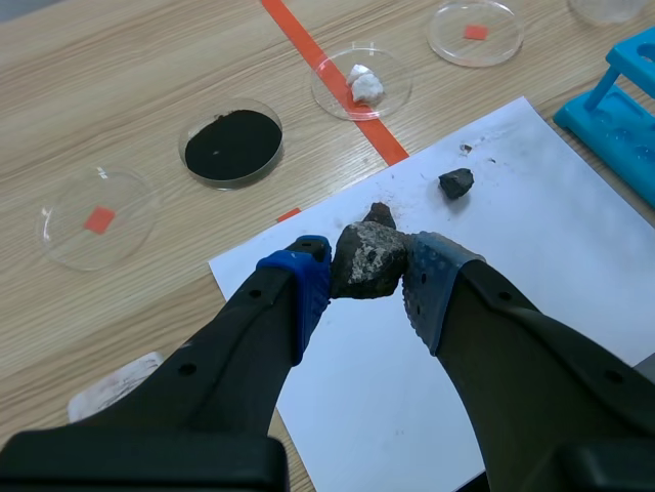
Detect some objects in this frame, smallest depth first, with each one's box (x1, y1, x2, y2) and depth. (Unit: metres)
white paper sheet: [210, 98, 655, 492], 0.249 m
clear petri dish: [38, 167, 158, 271], 0.317 m
orange tape strip: [261, 0, 408, 166], 0.335 m
black powder: [185, 110, 281, 180], 0.338 m
clear petri dish: [178, 98, 283, 190], 0.338 m
white rock: [352, 72, 384, 106], 0.348 m
white rock: [347, 65, 372, 86], 0.356 m
clear petri dish: [311, 43, 412, 121], 0.364 m
clear petri dish: [427, 0, 524, 67], 0.388 m

